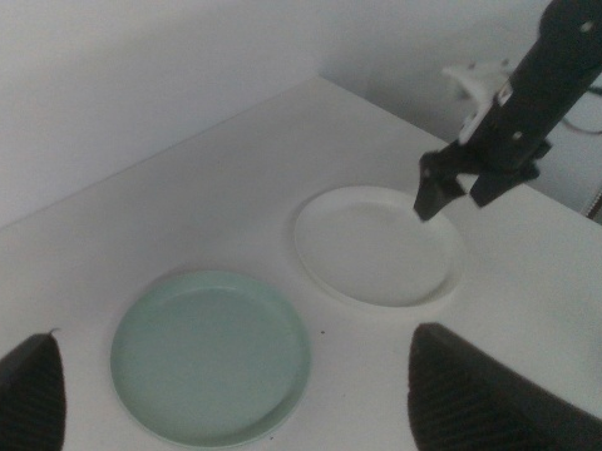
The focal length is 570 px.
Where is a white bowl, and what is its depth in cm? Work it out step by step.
Position in the image: (376, 242)
Edges: (292, 233), (461, 259)
Size in the image = sqrt((461 - 292)**2 + (259 - 233)**2) = 171 px
Actual size ~ 18.5 cm
Distance from the camera = focal length * actual size / size in the image = 570 * 18.5 / 171 = 61.7 cm
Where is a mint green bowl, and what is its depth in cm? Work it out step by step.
Position in the image: (211, 357)
Edges: (110, 358), (310, 358)
Size in the image = 310 - 110 = 200 px
Actual size ~ 18.8 cm
Distance from the camera = focal length * actual size / size in the image = 570 * 18.8 / 200 = 53.6 cm
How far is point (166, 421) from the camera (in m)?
0.50
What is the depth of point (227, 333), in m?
0.56
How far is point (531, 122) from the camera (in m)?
0.47
